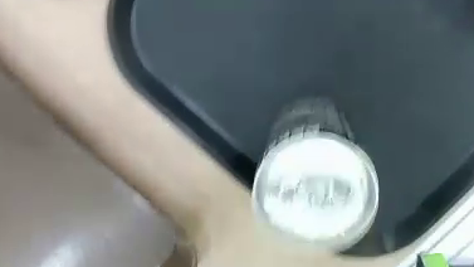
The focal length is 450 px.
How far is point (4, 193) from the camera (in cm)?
32.9
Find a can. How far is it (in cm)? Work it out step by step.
Location: (317, 185)
Opposite edges: (265, 152), (378, 195)
Span in the image = √((378 − 265)² + (195 − 152)²) = 121 px
Actual span ≈ 5.0 cm
Distance = focal length × actual span ÷ span in the image = 450 × 5.0 ÷ 121 = 18.6 cm
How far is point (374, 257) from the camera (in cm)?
31.0
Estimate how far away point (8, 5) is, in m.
0.289
